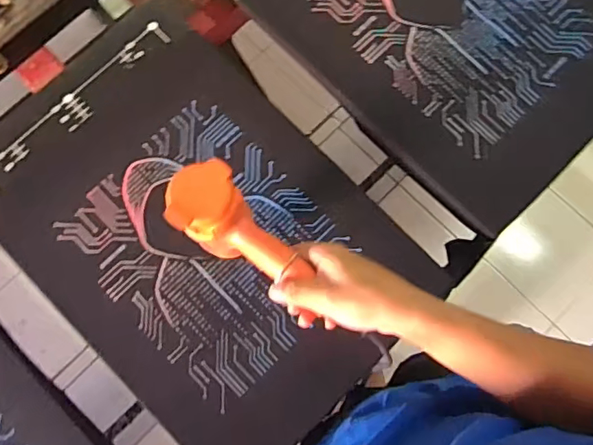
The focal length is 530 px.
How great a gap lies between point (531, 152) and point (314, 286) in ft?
1.467

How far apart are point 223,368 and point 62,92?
1.522ft

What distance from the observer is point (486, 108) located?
755 mm

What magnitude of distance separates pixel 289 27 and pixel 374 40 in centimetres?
13.0

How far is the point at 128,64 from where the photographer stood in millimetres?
780

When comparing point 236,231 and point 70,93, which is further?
point 70,93

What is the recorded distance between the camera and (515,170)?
729 millimetres

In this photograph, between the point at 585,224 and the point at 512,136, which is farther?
the point at 585,224

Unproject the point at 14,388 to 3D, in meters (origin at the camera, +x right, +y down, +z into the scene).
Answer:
(-0.372, 0.220, 0.701)

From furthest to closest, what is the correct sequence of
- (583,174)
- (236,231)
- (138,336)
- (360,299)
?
(583,174) → (138,336) → (236,231) → (360,299)

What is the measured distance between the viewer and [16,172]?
29.76 inches

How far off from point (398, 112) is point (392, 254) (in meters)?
0.208

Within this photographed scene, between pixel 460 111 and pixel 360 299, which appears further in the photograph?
pixel 460 111

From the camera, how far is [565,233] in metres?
1.821

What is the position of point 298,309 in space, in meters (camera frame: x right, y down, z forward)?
(0.002, 0.082, 0.494)

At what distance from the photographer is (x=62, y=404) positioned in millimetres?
700

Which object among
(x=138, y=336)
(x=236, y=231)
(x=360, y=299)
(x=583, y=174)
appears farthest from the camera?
(x=583, y=174)

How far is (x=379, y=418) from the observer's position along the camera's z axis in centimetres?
49.5

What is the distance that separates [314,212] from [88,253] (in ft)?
1.031

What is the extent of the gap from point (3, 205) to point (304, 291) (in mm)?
513

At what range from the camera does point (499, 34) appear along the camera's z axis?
778 millimetres

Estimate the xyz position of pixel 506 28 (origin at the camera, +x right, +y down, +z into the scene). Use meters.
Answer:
(0.313, -0.288, 0.779)

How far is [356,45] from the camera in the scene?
30.79 inches
